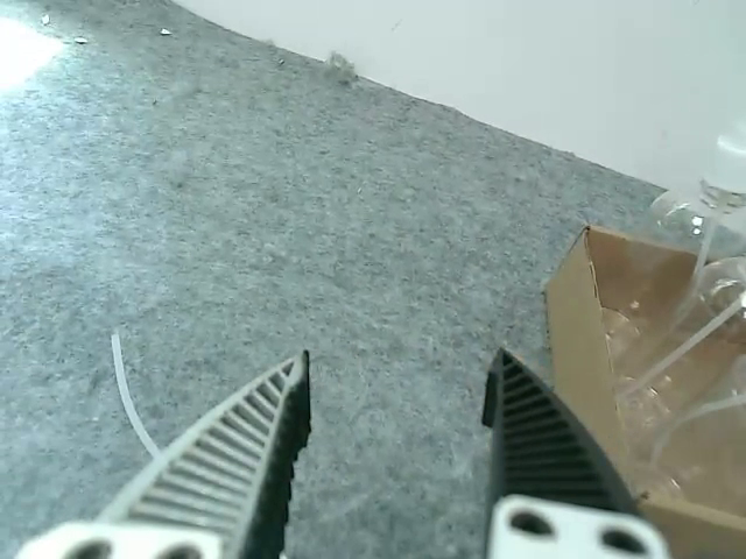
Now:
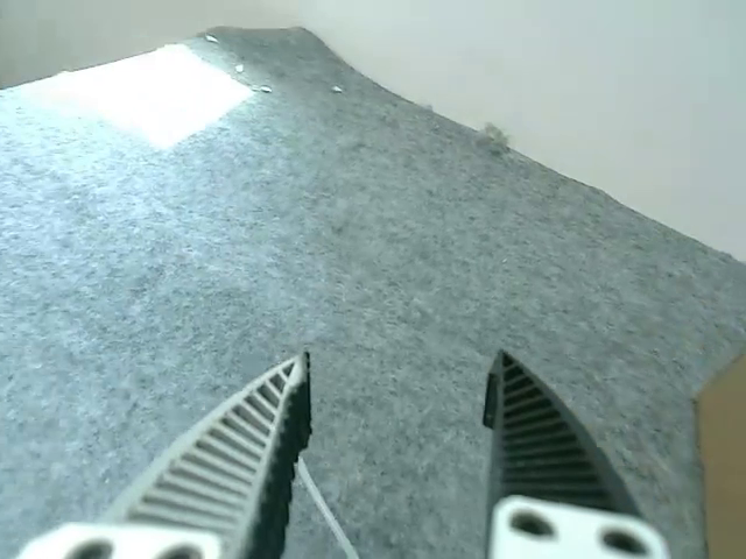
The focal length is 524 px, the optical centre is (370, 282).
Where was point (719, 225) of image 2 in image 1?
[561, 125]
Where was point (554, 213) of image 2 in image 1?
[407, 136]
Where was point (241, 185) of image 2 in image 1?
[60, 151]
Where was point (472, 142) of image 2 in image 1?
[319, 74]
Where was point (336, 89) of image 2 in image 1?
[164, 32]
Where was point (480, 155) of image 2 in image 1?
[329, 87]
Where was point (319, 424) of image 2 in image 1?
[171, 390]
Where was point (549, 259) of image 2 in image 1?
[403, 182]
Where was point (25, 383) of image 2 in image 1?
out of view
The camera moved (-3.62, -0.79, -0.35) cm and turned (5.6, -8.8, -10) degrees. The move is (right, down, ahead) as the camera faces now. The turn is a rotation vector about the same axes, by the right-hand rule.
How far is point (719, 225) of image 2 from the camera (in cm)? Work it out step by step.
Same point in image 1: (561, 125)
Lens distortion: small
Corrected for the turn = (561, 125) rotated by (-5.6, 8.8, 10) degrees = (675, 214)
Parallax in x = 675 - 719 = -44 px
Pixels from centre = 675 - 370 = 305 px
Depth = (focal length * move right - pixels from centre * move ahead) / parallax = (524 * (-3.62) - 305 * (-0.35)) / (-44) = (-1896.88 - (-106.75)) / (-44) = -1790.13 / (-44) = 40.7 cm
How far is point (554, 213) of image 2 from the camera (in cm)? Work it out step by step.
Same point in image 1: (407, 136)
Lens distortion: small
Corrected for the turn = (407, 136) rotated by (-5.6, 8.8, 10) degrees = (508, 202)
Parallax in x = 508 - 554 = -46 px
Pixels from centre = 508 - 370 = 138 px
Depth = (focal length * move right - pixels from centre * move ahead) / parallax = (524 * (-3.62) - 138 * (-0.35)) / (-46) = (-1896.88 - (-48.3)) / (-46) = -1848.58 / (-46) = 40.2 cm
